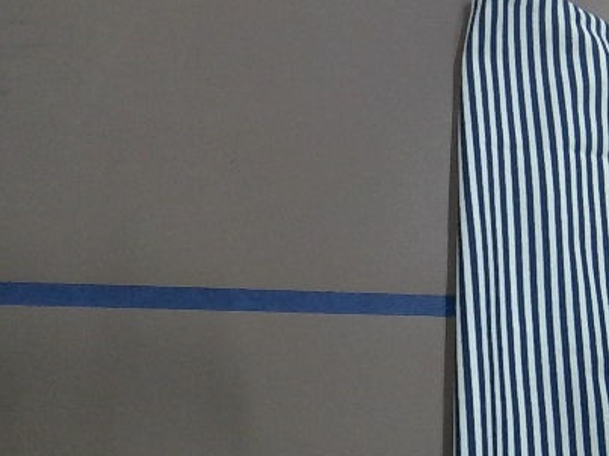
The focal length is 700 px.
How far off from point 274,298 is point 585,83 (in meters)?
0.19

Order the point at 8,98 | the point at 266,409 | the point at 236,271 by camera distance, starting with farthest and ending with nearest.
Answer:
the point at 8,98
the point at 236,271
the point at 266,409

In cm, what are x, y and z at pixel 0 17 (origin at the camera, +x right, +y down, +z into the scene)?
(-14.1, -9.8, 34.6)

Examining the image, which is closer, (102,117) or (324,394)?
(324,394)

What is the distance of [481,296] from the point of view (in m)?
0.31

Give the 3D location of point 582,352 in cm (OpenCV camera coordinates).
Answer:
(12.5, 5.6, 30.5)

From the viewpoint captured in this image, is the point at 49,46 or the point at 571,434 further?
the point at 49,46

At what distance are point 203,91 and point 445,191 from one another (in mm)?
123

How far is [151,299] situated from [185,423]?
0.178 feet

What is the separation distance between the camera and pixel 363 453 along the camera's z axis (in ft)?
0.93

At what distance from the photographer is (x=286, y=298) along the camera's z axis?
1.004 feet

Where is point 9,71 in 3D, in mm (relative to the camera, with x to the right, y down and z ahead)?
(-134, -71, 336)

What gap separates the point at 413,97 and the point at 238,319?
14.0 cm

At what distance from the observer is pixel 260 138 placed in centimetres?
33.3

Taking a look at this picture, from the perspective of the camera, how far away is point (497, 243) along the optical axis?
321 mm

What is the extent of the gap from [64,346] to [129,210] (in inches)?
2.54

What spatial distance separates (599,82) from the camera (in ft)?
1.16

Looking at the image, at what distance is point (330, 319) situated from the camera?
0.999ft

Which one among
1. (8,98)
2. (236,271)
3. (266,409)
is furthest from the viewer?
(8,98)

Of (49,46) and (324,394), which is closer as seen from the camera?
(324,394)

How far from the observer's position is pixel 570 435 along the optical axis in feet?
0.96

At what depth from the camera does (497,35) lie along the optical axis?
0.36m

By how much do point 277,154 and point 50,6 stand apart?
129 mm
